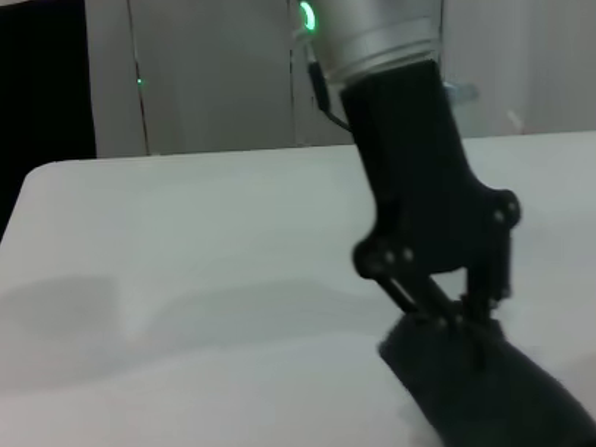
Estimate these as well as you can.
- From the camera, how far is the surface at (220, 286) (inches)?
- It's about 23.4 in away.
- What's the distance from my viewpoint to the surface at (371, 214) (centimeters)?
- Looks like 68.1 cm.
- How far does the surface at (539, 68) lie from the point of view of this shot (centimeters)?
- Close to 149.7 cm.
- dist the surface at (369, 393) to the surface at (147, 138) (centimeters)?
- My estimate is 165.7 cm.
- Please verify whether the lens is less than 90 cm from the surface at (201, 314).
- yep
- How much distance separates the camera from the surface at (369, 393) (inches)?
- Maybe 19.5 in.
